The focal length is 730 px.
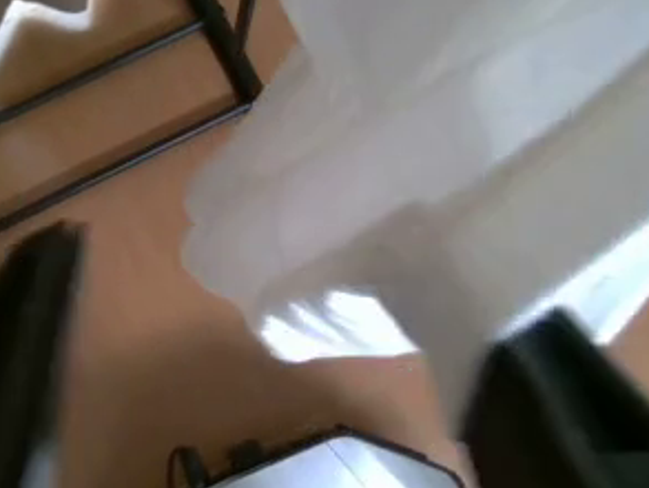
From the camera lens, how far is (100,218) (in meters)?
1.145

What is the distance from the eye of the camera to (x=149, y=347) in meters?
1.128

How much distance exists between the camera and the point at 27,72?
1160mm

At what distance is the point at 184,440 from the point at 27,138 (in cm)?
55.5

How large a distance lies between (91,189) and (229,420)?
435 mm

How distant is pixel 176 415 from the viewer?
3.670 feet

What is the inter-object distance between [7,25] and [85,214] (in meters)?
0.354

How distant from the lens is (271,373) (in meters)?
1.163

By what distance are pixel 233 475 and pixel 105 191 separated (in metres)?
0.531

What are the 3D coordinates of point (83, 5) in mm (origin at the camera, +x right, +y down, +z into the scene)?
(-399, -397, 1165)

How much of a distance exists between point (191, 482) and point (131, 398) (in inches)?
10.73

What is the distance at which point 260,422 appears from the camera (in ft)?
3.754

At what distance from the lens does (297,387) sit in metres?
1.166

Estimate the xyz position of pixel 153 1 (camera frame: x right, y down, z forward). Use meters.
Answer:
(-0.293, -0.417, 1.226)

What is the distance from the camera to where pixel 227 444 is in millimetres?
1127

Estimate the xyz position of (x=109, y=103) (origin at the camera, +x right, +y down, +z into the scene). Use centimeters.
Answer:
(-35.9, -23.7, 118.0)

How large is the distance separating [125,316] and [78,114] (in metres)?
0.346

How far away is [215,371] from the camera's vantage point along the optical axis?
114.4cm
